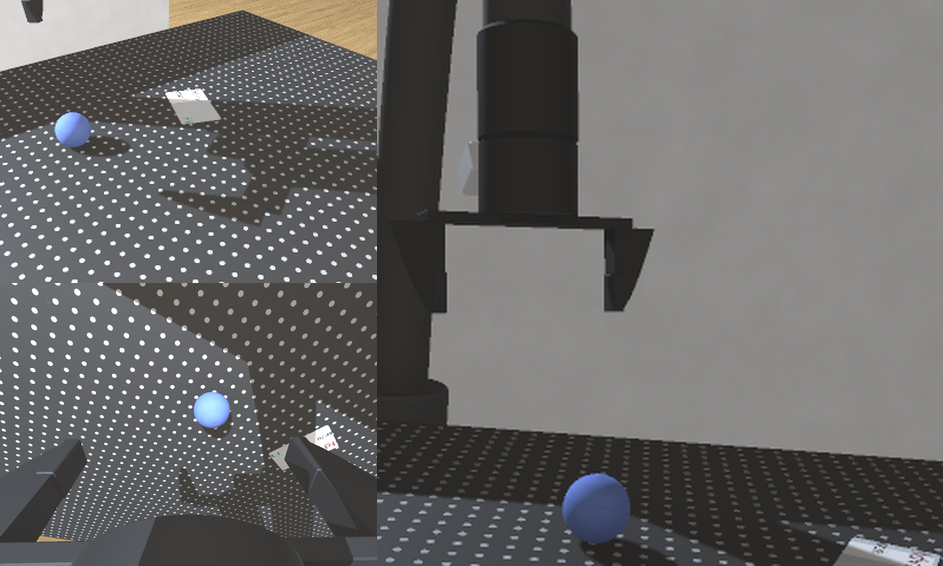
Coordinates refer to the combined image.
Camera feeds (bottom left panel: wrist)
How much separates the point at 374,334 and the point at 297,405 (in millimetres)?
95

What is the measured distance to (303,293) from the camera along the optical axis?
0.566ft

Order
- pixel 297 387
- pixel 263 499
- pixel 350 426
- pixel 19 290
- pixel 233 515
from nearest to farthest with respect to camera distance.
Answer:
pixel 19 290 < pixel 297 387 < pixel 350 426 < pixel 263 499 < pixel 233 515

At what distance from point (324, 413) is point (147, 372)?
0.224 meters

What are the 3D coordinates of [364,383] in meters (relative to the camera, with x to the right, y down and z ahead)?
(0.201, -0.046, 0.231)

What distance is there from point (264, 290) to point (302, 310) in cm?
4.1

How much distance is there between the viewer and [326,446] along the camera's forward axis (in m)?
0.294

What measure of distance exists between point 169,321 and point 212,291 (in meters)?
0.044

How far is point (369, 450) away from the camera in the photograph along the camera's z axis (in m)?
0.304

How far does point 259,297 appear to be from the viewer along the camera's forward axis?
0.173m

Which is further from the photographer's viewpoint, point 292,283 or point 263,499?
point 263,499

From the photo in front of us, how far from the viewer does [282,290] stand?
17.1 cm

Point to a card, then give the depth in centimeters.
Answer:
(315,437), 28.2 centimeters

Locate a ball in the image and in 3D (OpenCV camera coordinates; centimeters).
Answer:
[212,409], at (2.3, -1.5, 20.4)

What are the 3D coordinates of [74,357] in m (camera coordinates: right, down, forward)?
(-0.114, -0.066, 0.202)

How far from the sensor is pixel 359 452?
30.7 cm

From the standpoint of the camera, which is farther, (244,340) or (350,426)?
(350,426)

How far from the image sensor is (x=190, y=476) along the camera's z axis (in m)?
0.334

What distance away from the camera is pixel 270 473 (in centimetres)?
33.4
